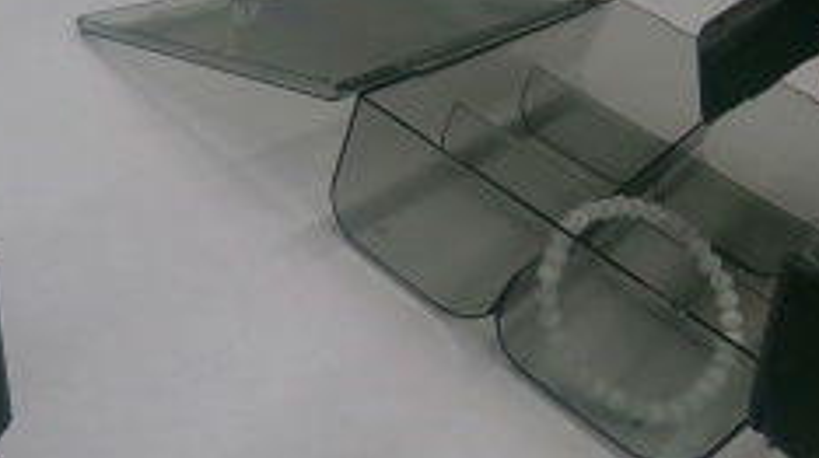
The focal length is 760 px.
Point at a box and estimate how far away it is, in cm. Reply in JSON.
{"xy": [533, 162], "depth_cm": 28.9}
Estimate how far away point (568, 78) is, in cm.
33.1
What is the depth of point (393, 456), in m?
0.176
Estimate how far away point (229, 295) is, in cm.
20.2
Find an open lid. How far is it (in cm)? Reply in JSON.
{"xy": [344, 19], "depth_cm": 32.9}
